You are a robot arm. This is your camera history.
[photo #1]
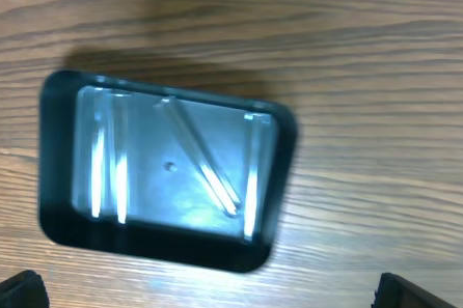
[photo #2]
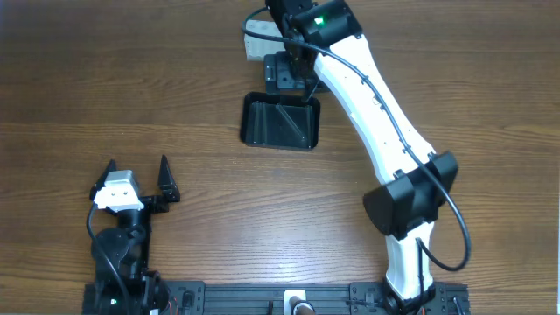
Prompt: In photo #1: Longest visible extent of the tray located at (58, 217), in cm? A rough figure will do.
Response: 19 cm.

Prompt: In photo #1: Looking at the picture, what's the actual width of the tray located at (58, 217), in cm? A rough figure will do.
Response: 14 cm.

